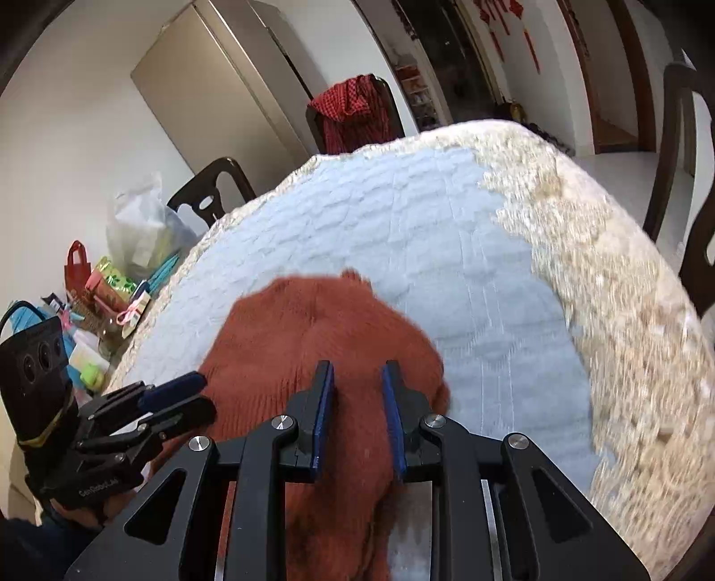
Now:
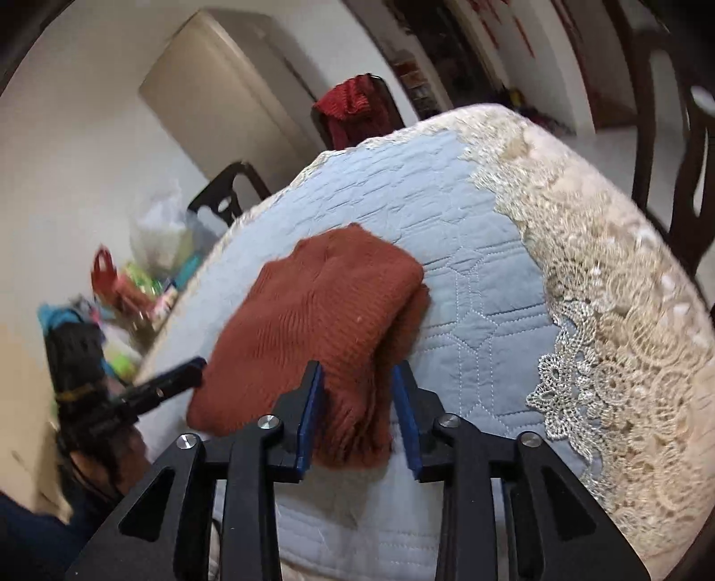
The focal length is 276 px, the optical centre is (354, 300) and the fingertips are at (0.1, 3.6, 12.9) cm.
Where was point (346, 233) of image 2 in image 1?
[337, 282]
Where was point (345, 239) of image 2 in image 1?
[335, 289]
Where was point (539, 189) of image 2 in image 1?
[581, 246]
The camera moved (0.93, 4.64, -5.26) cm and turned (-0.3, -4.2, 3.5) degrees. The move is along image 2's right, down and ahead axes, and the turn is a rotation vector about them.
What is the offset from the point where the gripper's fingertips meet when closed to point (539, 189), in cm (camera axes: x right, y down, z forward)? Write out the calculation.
Match in image 1: (581, 246)
Lens distortion: too large to triangulate
Depth ≈ 18.5 cm
Right of the camera ≈ 16.0 cm
Down from the camera ≈ -9.6 cm
From the fingertips = (right, down, depth) - fingertips = (16.0, -9.6, 18.5) - (0.1, 3.6, 12.9) = (15.9, -13.2, 5.6) cm
Between the fingers? no
